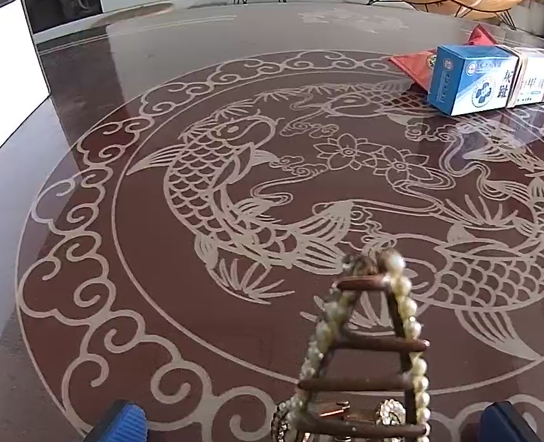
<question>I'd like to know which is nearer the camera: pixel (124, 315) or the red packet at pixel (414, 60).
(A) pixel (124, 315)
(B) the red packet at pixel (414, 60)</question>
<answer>(A)</answer>
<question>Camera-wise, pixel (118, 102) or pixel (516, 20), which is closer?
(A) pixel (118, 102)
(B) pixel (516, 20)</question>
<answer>(A)</answer>
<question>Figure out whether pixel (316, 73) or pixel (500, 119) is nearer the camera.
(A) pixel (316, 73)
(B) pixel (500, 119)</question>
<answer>(B)</answer>
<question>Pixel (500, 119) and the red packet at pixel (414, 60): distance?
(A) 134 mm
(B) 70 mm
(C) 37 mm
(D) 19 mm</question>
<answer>(B)</answer>
